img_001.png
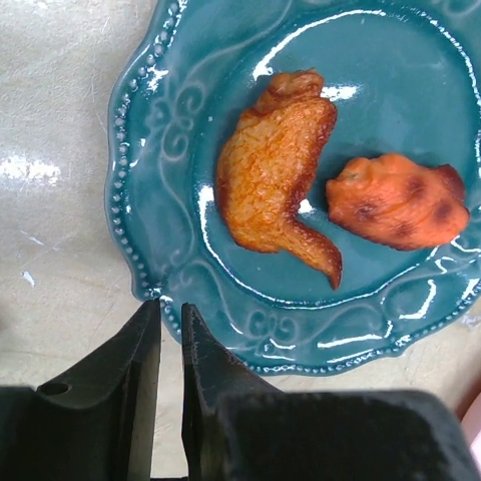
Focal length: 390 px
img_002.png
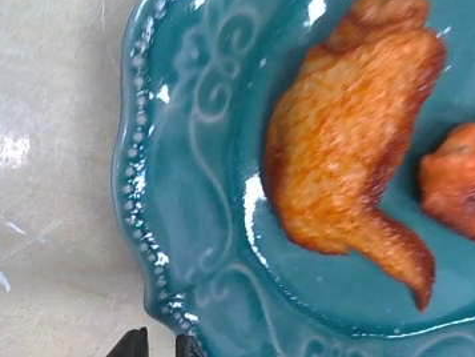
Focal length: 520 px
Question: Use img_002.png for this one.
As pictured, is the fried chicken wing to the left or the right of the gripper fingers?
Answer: right

